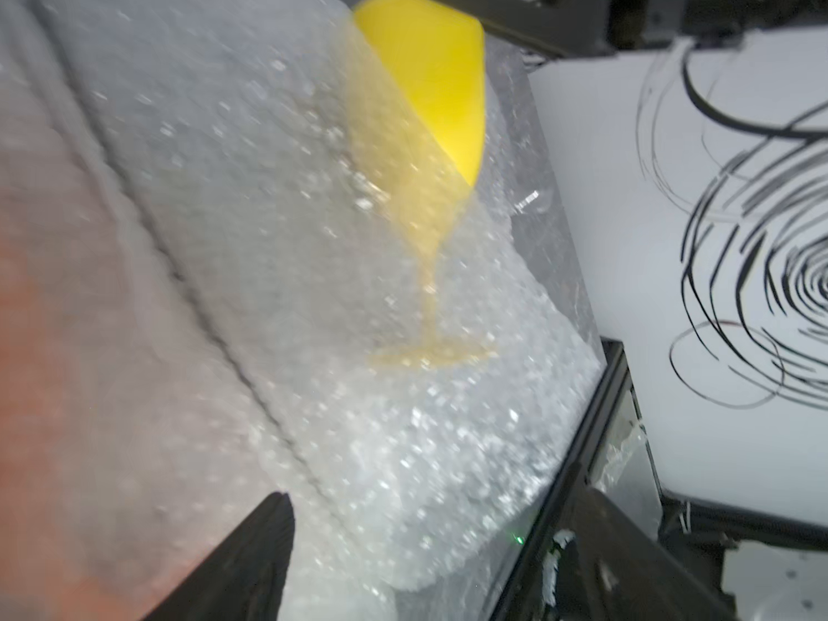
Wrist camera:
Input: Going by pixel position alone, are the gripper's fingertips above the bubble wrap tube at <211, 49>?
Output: No.
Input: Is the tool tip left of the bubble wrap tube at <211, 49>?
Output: No.
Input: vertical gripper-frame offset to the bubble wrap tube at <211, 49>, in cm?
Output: 10.4 centimetres up.
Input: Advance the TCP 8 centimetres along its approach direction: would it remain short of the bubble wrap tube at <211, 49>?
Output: Yes.
